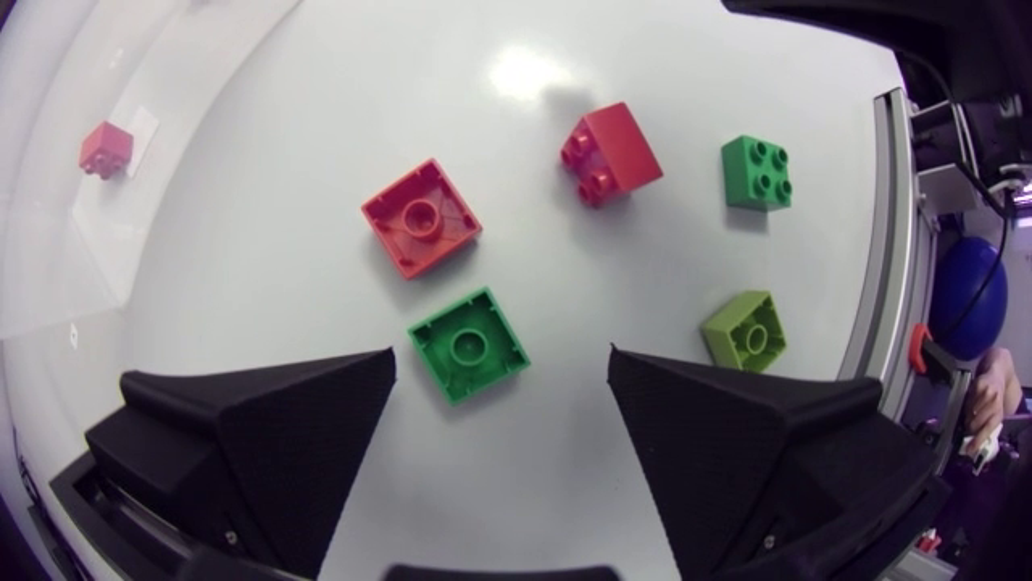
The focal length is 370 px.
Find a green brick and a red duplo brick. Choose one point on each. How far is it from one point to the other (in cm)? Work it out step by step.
Green brick: pixel (468, 344), depth ≈ 12.9 cm
Red duplo brick: pixel (607, 152), depth ≈ 11.9 cm
Offset in the image plane ≈ 8.3 cm
Depth offset = 12.9 − 11.9 = 1.0 cm
Distance = √(offset in the image plane² + depth offset²) = √(8.3² + 1.0²) = 8.4 cm
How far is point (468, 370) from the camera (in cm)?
13.0
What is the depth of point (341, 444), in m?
0.072
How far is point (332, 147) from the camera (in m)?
0.144
